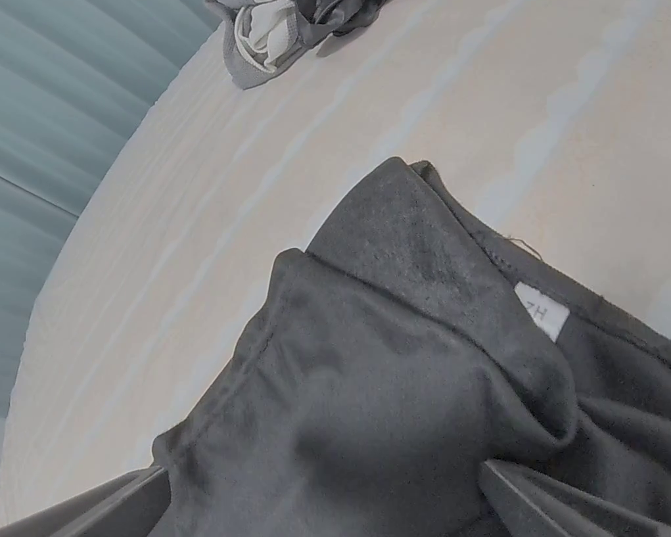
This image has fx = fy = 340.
Q: Find the distance between the surface at (532, 69) and the camera.
A: around 14.8 centimeters
Q: What's the distance between the surface at (55, 302) and the surface at (82, 380)?
A: around 54.2 centimeters
Q: Of the surface at (601, 282) and the surface at (82, 380), which has the smaller depth?
A: the surface at (601, 282)
Q: Could you tell me how far apart the surface at (601, 282) and the surface at (84, 199) really are?
A: around 173.9 centimeters
Q: Tell me how far into the scene the surface at (547, 309) sits, measured from the camera.
A: around 10.1 centimeters
Q: How far from the camera would you say the surface at (84, 199) is?
A: around 130.0 centimeters
